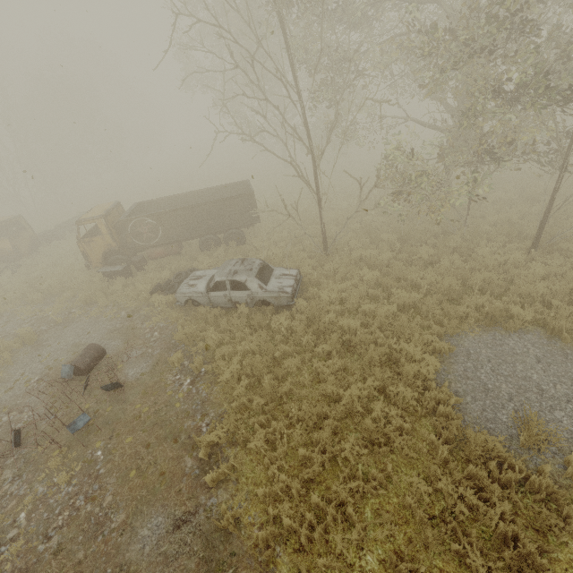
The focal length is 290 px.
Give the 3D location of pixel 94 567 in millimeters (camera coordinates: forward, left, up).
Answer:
(4633, 3105, -4539)

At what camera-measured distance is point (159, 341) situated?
916cm

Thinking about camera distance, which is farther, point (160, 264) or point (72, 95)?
point (72, 95)

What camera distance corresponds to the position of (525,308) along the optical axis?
24.8 feet

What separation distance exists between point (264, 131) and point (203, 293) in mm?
6143

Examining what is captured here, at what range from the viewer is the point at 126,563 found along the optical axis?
4.61 m

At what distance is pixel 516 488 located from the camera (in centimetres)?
464

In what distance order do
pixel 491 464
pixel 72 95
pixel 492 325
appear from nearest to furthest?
pixel 491 464, pixel 492 325, pixel 72 95

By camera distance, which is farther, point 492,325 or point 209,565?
point 492,325

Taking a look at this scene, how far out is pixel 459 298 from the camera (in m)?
8.66

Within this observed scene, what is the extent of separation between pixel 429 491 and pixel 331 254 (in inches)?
352

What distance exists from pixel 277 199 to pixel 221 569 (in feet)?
57.6

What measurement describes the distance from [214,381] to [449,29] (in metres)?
11.6

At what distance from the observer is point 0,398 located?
812cm

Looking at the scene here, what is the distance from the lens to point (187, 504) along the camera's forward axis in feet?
17.0

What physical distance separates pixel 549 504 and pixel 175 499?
20.3 ft

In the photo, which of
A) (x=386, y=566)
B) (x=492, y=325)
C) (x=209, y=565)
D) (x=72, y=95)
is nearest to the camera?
(x=386, y=566)

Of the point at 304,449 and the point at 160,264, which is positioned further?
the point at 160,264

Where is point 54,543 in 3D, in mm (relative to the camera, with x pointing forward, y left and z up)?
(4988, 4045, -4482)

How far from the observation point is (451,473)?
490 centimetres

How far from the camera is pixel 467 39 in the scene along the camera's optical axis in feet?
22.8

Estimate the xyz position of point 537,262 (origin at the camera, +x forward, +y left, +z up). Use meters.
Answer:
(9.27, -8.12, 0.77)

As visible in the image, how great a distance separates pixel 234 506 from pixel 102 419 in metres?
4.12
